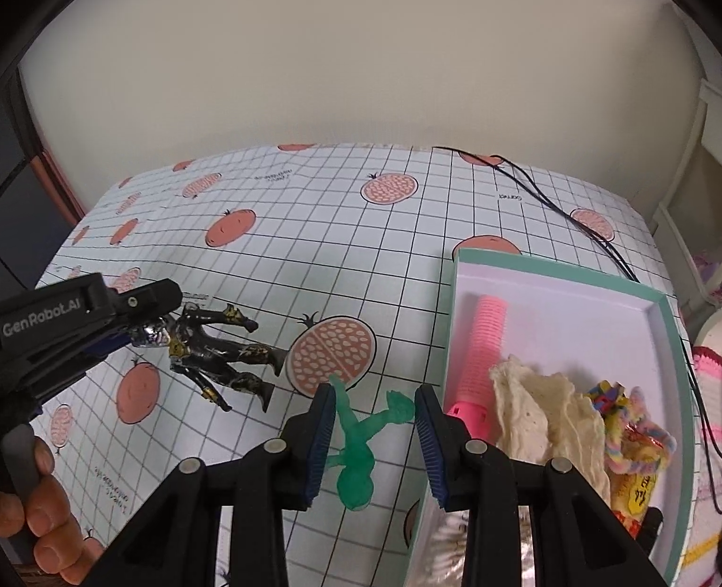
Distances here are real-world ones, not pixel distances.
The point at (x=323, y=513) and the point at (x=598, y=397) sit about 19 centimeters from each other.
The point at (x=223, y=167) and the point at (x=550, y=426) sit about 54 centimeters from each other.
The point at (x=363, y=300) and the point at (x=417, y=225) sit about 10 centimeters from each other.
The range from the camera to the point at (x=598, y=397) is 13 centimeters.
In this image, the depth of the point at (x=223, y=167) is roughly 43 centimeters.
